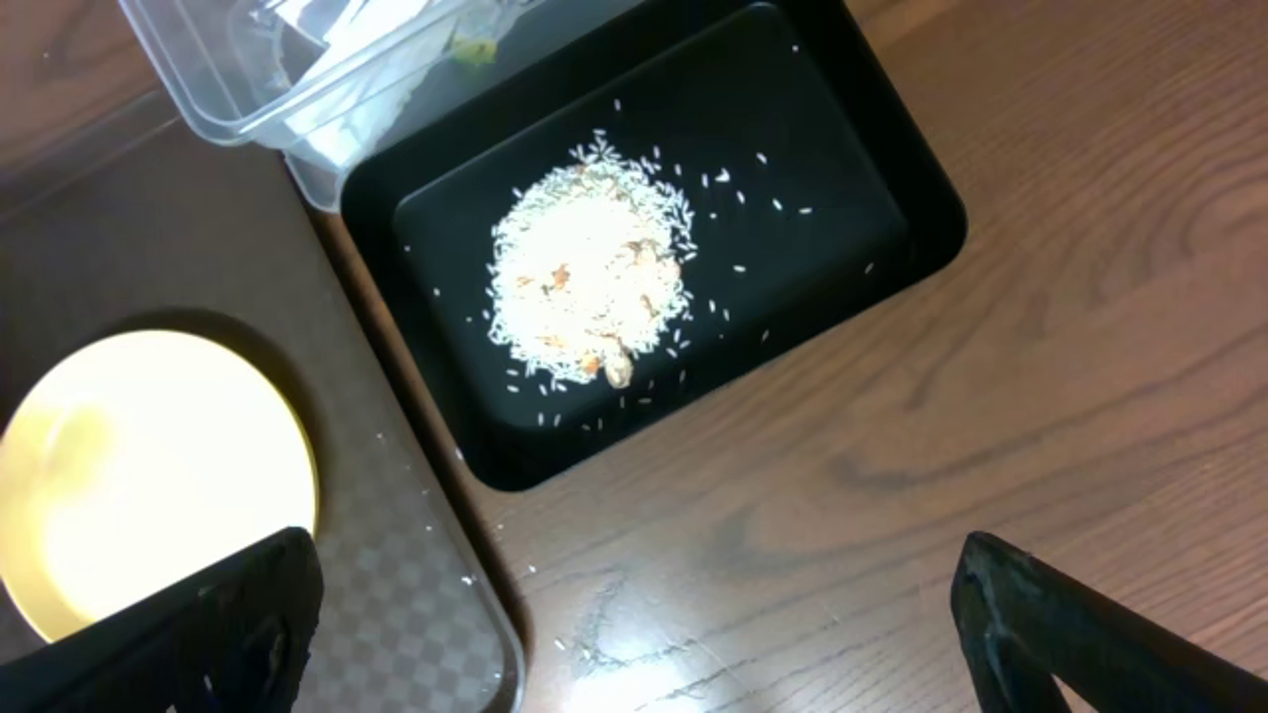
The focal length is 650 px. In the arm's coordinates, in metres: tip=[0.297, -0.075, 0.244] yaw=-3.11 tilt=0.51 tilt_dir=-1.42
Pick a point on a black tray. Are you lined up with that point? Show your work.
Black tray: at (741, 78)
Where the gripper would land: (661, 454)
Offset right in the picture ≈ 0.045 m
Offset up in the picture ≈ 0.206 m
Picture right, in the arm's axes = (cos(yaw), sin(yaw)) = (cos(-3.11), sin(-3.11)) = (-1.000, -0.032)
Picture up, in the arm's axes = (-sin(yaw), cos(yaw)) = (0.032, -1.000)
Move = offset right * picture right + offset up * picture up = 0.045 * (-1.000, -0.032) + 0.206 * (0.032, -1.000) = (-0.038, -0.207) m
Goal = tip + move = (0.297, -0.075) + (-0.038, -0.207) = (0.259, -0.282) m
Length of the move = sqrt((-0.038)^2 + (-0.207)^2) = 0.210 m
Lined up (within 0.02 m)? 0.210 >= 0.02, so no
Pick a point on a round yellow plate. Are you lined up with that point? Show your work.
Round yellow plate: at (155, 456)
Where the gripper would land: (661, 454)
Offset right in the picture ≈ -0.288 m
Offset up in the picture ≈ -0.004 m
Picture right, in the arm's axes = (cos(yaw), sin(yaw)) = (cos(-3.11), sin(-3.11)) = (-1.000, -0.032)
Picture up, in the arm's axes = (-sin(yaw), cos(yaw)) = (0.032, -1.000)
Move = offset right * picture right + offset up * picture up = -0.288 * (-1.000, -0.032) + (-0.004) * (0.032, -1.000) = (0.288, 0.013) m
Goal = tip + move = (0.297, -0.075) + (0.288, 0.013) = (0.585, -0.062) m
Length of the move = sqrt(0.288^2 + 0.013^2) = 0.288 m
Lined up (within 0.02 m)? 0.288 >= 0.02, so no
